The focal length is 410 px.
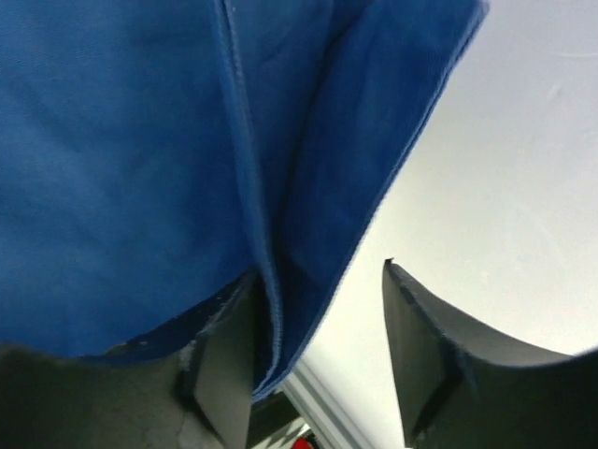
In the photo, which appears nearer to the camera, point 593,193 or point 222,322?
point 222,322

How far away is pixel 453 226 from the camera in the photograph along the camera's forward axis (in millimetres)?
289

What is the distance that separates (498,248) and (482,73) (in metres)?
0.115

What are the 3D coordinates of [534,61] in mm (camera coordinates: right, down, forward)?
(135, -93, 221)

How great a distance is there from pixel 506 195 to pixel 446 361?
213 millimetres

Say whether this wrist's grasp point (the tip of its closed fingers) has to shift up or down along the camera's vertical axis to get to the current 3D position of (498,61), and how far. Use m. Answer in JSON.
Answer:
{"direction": "up", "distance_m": 0.116}

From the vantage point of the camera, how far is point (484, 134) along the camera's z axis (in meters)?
0.254

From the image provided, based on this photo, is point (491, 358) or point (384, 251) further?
point (384, 251)

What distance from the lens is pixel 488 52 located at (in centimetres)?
24.0

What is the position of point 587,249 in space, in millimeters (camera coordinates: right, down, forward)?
(168, 14, 221)

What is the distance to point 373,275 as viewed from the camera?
369 mm

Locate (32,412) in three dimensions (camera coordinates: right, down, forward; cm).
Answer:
(-2.6, 1.8, 4.1)

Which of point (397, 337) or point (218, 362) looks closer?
point (218, 362)

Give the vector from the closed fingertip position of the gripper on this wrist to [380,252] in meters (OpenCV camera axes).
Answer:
(0.064, 0.007, 0.206)

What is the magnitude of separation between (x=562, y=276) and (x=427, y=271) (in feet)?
0.335

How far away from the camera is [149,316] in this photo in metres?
0.179

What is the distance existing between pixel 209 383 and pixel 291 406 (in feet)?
1.581

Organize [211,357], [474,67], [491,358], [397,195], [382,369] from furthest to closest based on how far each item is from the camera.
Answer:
[382,369], [397,195], [474,67], [211,357], [491,358]

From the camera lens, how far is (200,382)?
0.078 metres

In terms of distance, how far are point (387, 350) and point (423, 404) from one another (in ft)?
0.979

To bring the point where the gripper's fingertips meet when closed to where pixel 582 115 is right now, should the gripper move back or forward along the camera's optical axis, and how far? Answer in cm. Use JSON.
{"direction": "forward", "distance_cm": 5.9}

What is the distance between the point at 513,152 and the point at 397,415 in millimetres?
273

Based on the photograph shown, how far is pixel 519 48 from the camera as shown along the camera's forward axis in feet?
0.738

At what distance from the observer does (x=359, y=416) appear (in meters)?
0.427

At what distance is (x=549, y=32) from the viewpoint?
0.211 metres

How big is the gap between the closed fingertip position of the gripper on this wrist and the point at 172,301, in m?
0.073

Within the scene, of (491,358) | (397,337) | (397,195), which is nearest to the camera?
(491,358)
